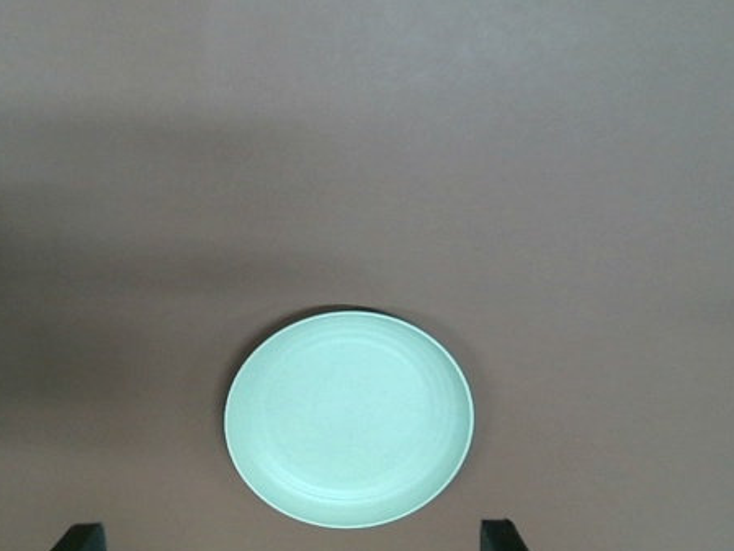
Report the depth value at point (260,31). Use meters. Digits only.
0.484
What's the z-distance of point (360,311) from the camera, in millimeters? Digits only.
538
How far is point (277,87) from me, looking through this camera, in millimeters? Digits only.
497
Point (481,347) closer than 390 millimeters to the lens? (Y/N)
N
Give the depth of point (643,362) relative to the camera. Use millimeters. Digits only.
589
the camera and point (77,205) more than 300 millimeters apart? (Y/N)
Y
